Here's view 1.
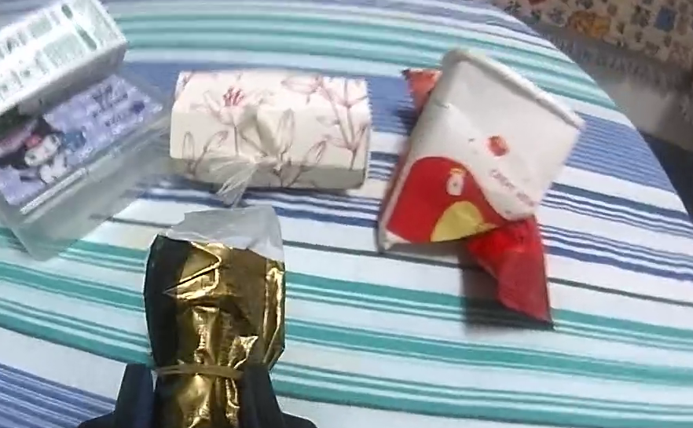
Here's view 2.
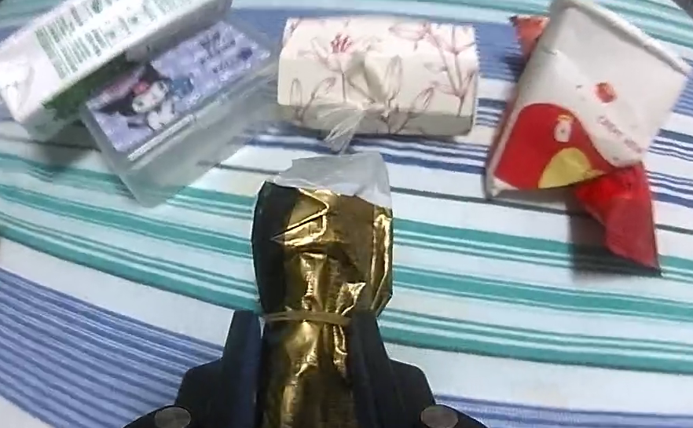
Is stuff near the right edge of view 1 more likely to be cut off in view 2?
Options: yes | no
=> yes
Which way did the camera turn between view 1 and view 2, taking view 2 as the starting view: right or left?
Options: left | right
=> right
